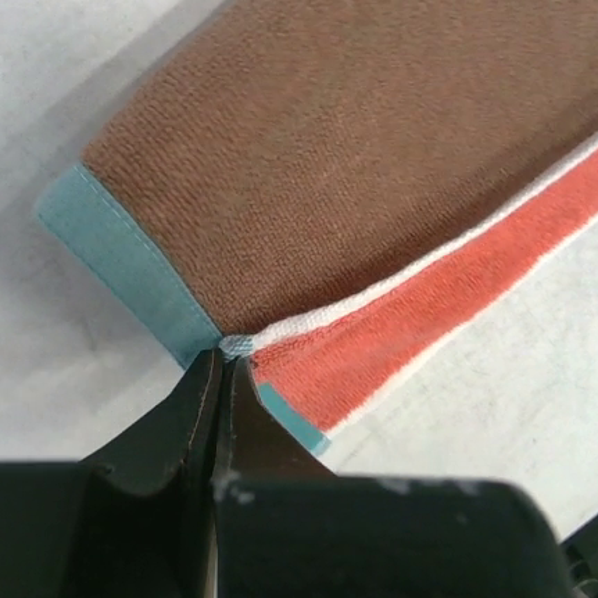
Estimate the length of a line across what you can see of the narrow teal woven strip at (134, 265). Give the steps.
True span ≈ 1.6 cm
Edge pixels: (111, 288), (155, 245)
Apparent span = √((155 − 111)² + (288 − 245)²) = 62 px
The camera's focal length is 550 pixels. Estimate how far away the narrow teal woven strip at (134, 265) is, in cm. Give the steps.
Depth = focal length × true span / apparent span = 550 × 1.6 / 62 = 14.2 cm
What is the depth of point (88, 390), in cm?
16.4
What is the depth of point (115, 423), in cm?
17.2
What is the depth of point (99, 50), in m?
0.126
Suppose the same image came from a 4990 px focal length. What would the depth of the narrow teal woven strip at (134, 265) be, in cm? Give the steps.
Depth = focal length × true span / apparent span = 4990 × 1.6 / 62 = 128.8 cm
